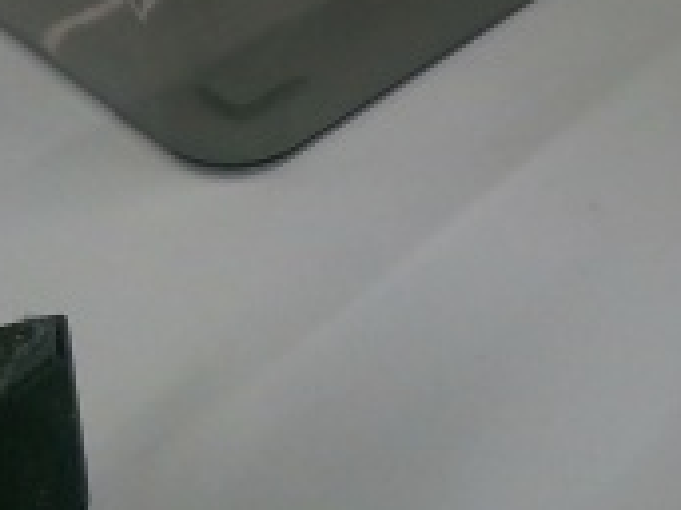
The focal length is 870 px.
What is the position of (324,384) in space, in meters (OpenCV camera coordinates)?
(-0.003, 0.025, 0.169)

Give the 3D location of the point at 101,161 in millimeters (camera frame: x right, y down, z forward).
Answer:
(-56, -22, 213)

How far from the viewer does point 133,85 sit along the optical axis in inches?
8.20

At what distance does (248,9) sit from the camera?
0.181 metres

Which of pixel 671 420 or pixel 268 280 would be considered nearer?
pixel 671 420

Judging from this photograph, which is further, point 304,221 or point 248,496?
point 304,221

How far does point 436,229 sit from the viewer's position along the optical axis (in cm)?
19.4

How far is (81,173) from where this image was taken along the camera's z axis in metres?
0.210

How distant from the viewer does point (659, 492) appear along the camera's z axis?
0.492 feet

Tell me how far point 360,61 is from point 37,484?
5.96 inches

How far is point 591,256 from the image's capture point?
0.188 metres

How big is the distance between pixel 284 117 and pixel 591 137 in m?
0.076

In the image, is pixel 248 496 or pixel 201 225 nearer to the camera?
pixel 248 496

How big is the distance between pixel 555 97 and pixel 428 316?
0.263 feet

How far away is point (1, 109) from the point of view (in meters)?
0.227

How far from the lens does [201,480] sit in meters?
0.156

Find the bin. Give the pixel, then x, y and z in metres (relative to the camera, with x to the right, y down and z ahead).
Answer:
(240, 33), at (-0.020, -0.046, 0.184)

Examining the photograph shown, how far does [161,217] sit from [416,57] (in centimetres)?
7.8
